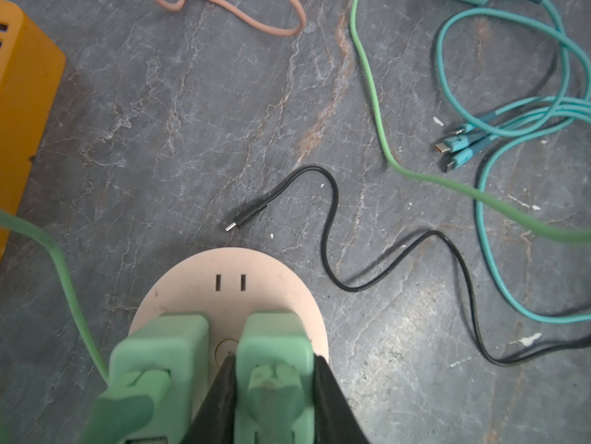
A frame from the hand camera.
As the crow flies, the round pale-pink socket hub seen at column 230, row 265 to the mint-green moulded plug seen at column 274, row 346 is 51 mm.
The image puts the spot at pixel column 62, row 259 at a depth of 138 mm.
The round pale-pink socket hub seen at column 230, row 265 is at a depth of 118 mm.
